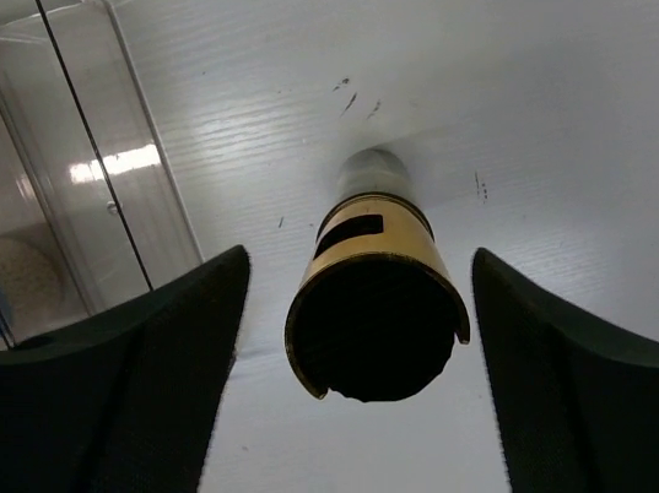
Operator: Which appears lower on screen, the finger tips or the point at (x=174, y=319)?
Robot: the point at (x=174, y=319)
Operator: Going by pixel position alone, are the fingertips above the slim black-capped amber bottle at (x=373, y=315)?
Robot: yes
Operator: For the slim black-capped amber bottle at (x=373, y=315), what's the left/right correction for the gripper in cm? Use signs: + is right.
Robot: 0.5
